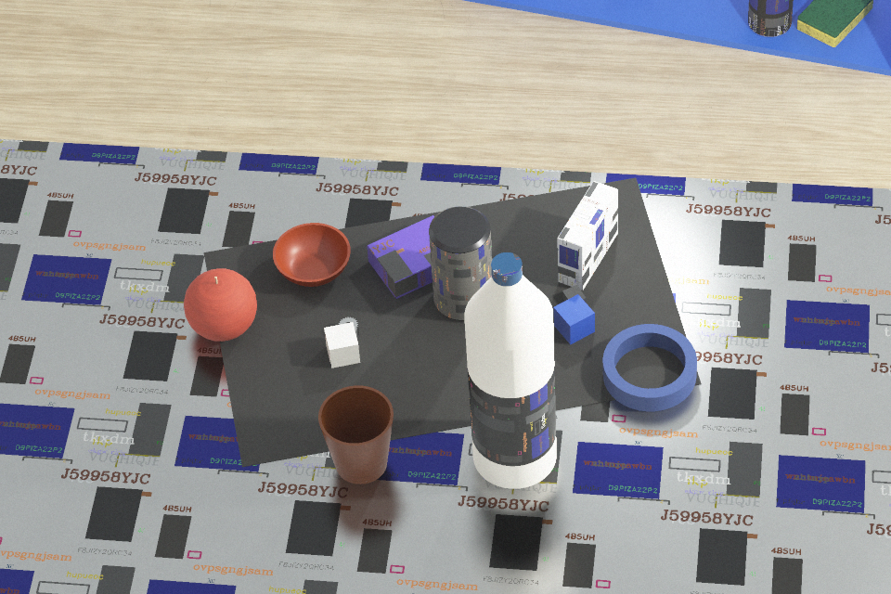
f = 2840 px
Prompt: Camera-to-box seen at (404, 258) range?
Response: ~3.13 meters

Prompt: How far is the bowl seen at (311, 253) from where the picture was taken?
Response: ~3.17 meters

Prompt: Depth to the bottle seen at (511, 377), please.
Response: ~2.82 meters

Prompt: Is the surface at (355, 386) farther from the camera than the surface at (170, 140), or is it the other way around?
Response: the surface at (170, 140)

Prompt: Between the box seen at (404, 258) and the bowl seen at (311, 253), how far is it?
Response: ~0.11 meters

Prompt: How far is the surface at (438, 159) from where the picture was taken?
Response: ~4.17 meters

